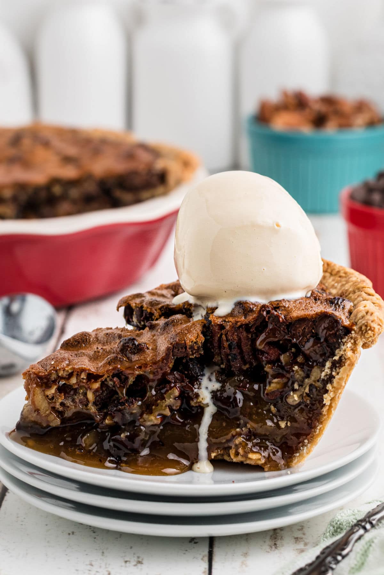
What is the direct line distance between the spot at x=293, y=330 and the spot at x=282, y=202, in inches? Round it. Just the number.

2

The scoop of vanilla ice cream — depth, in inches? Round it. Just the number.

15

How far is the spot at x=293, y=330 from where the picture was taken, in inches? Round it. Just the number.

15

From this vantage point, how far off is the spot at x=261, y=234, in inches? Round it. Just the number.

15

